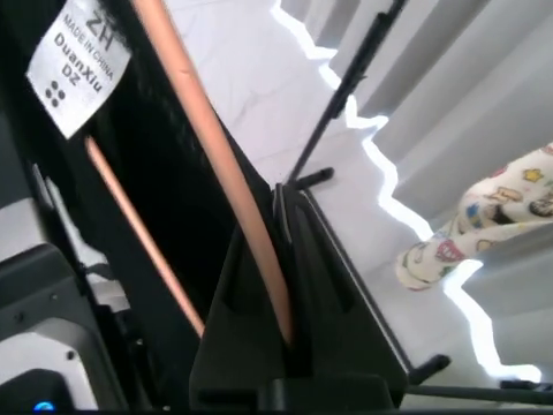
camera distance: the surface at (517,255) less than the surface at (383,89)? yes
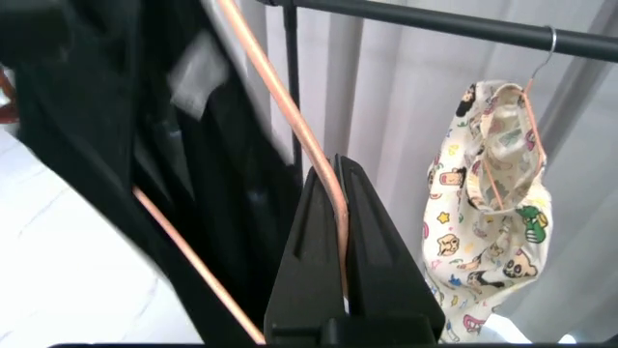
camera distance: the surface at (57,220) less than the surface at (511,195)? no
